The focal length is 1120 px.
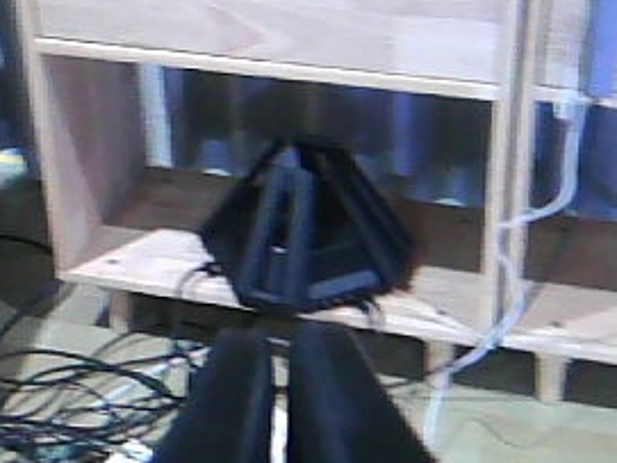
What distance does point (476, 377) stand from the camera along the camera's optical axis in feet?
5.06

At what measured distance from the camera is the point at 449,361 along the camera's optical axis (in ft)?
4.93

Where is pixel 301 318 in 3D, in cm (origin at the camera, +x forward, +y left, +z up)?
(147.4, 0.9, -11.2)

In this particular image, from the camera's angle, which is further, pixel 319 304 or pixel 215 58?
pixel 319 304

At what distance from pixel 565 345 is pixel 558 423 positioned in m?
0.10

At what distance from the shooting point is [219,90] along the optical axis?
167.0 cm

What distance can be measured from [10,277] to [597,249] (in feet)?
2.84

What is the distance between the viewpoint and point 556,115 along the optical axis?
48.90 inches

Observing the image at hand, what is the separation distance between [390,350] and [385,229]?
0.19 meters

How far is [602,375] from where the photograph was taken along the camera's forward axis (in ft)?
5.06

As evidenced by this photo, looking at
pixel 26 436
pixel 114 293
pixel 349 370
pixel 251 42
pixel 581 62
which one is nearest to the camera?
pixel 349 370

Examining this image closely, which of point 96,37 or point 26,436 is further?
point 26,436

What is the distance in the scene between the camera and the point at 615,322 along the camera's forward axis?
1456 mm

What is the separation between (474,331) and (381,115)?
35.9cm

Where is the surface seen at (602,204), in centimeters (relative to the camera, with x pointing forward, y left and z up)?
(169.6, -43.8, 4.2)

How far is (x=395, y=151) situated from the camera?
1644mm

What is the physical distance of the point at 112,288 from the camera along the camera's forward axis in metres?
1.54

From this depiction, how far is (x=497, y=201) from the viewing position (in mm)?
1309

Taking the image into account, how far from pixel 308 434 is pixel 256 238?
135.1 cm

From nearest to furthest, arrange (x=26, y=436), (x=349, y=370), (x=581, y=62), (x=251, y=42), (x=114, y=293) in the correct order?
(x=349, y=370) → (x=581, y=62) → (x=251, y=42) → (x=26, y=436) → (x=114, y=293)

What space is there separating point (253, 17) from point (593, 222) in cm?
65.7

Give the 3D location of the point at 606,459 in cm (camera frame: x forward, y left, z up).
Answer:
(141.6, -36.2, -27.4)

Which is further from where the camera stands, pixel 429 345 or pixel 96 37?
pixel 429 345
